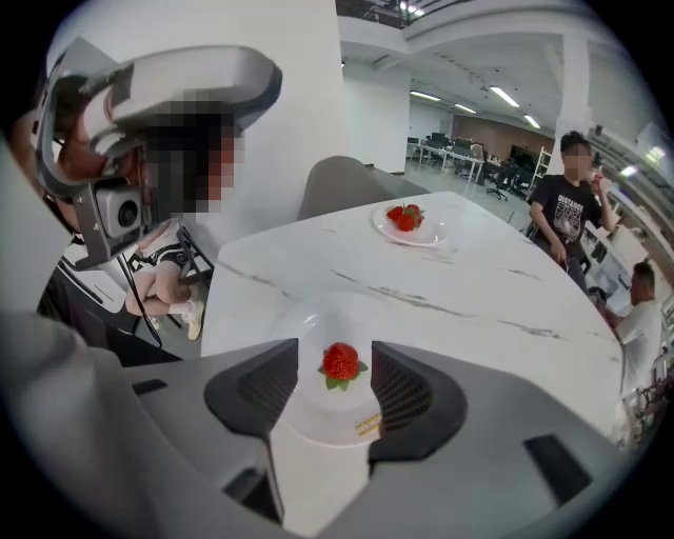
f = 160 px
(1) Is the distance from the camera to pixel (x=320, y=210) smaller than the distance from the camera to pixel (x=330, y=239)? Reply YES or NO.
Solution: NO
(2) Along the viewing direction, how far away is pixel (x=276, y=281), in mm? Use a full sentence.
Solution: Pixel (x=276, y=281) is at a depth of 231mm.
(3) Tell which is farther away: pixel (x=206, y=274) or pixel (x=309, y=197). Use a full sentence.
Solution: Given pixel (x=206, y=274) and pixel (x=309, y=197), the farther one from the lens is pixel (x=206, y=274).
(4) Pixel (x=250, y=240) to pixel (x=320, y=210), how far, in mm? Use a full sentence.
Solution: The 3D distance between pixel (x=250, y=240) and pixel (x=320, y=210) comes to 415mm.
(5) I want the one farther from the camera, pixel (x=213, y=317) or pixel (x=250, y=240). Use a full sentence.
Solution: When pixel (x=213, y=317) and pixel (x=250, y=240) are compared by camera distance, the farther is pixel (x=250, y=240).
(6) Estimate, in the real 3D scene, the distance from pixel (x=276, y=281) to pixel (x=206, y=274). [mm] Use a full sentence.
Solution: Taking depth into account, pixel (x=276, y=281) and pixel (x=206, y=274) are 1521mm apart.
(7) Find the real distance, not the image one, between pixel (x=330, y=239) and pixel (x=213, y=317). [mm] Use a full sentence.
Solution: The straight-line distance between pixel (x=330, y=239) and pixel (x=213, y=317) is 231mm.
